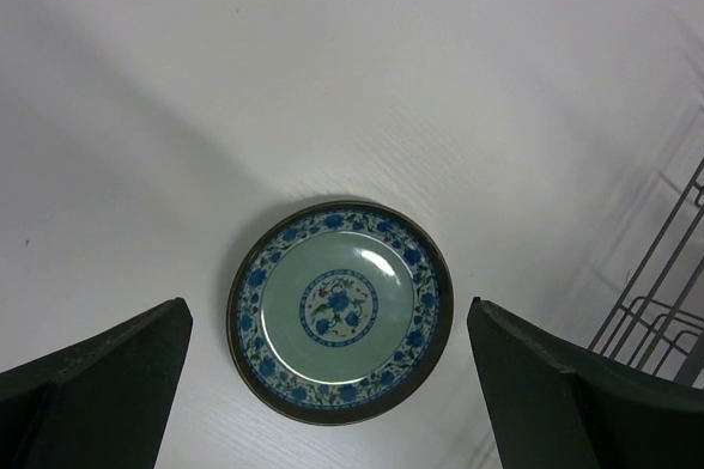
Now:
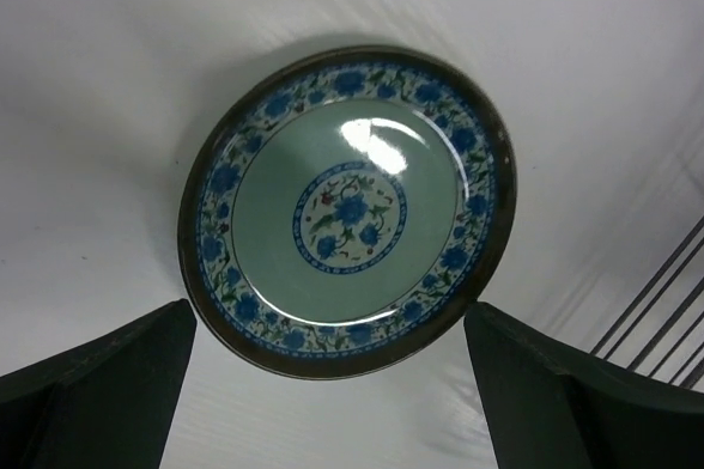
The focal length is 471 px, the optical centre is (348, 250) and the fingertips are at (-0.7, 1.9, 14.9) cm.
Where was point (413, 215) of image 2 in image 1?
[382, 306]
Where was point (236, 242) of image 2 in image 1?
[262, 319]
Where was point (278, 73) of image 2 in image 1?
[290, 216]
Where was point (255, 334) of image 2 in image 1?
[272, 385]
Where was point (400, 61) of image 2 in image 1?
[364, 209]
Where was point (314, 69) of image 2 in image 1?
[311, 214]
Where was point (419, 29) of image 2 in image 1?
[380, 191]
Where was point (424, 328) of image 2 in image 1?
[395, 392]
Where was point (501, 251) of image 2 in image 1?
[447, 333]
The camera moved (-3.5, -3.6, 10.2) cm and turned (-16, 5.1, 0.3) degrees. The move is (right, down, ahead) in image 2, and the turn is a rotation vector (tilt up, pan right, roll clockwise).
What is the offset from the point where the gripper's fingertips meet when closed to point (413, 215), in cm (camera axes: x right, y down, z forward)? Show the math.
In image 1: (382, 306)
Lens distortion: small
With the camera's turn undone = (382, 306) rotated by (16, -5.1, -0.3) degrees = (340, 173)
Shift in x = 340 - 413 = -73 px
Pixels from centre = 340 - 348 = -8 px
Depth = (focal length × move right - pixels from centre × move ahead) / shift = (471 × (-3.5) - (-8) × 10.2) / (-73) = (-1648.5 - (-81.6)) / (-73) = -1566.9 / (-73) = 21.5 cm
Right of the camera = (x - centre x) × depth / focal length = (413 - 348) × 21.5 / 471 = 3.0 cm
Down from the camera = (y - centre y) × depth / focal length = (215 - 250) × 21.5 / 471 = -1.6 cm
Offset = (right, down, depth) - fingertips = (3.0, -1.6, 21.5) - (-0.7, 1.9, 14.9) = (3.7, -3.5, 6.6) cm
Between the fingers? no
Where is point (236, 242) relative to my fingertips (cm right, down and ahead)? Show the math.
In image 1: (262, 319)
Lens distortion: small
With the camera's turn undone = (262, 319) rotated by (16, -5.1, -0.3) degrees = (218, 187)
Shift in y = 187 - 242 = -55 px
Pixels from centre = 187 - 250 = -63 px
Depth = (focal length × move down - pixels from centre × move ahead) / shift = (471 × (-3.6) - (-63) × 10.2) / (-55) = (-1695.6 - (-642.6)) / (-55) = -1053 / (-55) = 19.1 cm
Right of the camera = (x - centre x) × depth / focal length = (236 - 348) × 19.1 / 471 = -4.5 cm
Down from the camera = (y - centre y) × depth / focal length = (242 - 250) × 19.1 / 471 = -0.3 cm
Offset = (right, down, depth) - fingertips = (-4.5, -0.3, 19.1) - (-0.7, 1.9, 14.9) = (-3.8, -2.2, 4.2) cm
Between the fingers? no
